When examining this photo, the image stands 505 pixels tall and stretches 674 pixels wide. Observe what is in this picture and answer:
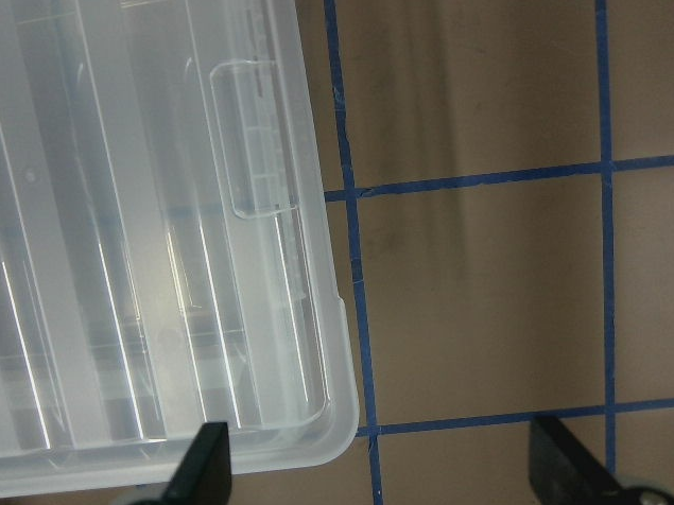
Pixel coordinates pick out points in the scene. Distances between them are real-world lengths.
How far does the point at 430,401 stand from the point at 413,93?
0.299 metres

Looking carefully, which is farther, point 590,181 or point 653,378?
point 653,378

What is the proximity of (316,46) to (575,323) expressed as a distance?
359mm

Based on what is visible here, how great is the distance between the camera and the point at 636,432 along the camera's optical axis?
1.613 feet

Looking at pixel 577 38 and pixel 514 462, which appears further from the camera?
pixel 514 462

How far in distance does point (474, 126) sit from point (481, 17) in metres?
0.095

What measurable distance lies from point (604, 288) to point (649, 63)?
0.209m

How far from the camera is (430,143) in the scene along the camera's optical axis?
1.478ft

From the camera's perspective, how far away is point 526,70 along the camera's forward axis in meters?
0.437

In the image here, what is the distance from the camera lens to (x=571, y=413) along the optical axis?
49.0 centimetres

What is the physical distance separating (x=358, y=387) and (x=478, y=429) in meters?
0.129

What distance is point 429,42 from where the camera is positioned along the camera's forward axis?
0.436 m

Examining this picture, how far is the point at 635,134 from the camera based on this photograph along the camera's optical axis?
443 millimetres

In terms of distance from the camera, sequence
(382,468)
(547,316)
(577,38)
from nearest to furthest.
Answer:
(577,38) < (547,316) < (382,468)

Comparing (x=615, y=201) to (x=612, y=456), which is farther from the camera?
(x=612, y=456)

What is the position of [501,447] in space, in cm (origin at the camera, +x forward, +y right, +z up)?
(49.8, 16.8, -19.9)

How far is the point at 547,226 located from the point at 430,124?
0.146 meters

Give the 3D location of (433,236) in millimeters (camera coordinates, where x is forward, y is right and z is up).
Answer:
(465, 92, 16)

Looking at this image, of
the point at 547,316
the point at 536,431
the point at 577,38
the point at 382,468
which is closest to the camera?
the point at 536,431

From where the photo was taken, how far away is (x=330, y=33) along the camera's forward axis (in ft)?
1.434

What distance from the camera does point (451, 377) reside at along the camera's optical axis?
48.8 cm

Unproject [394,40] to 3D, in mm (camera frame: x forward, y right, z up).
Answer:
(437, 51, 189)

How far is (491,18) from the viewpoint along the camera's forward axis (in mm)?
431
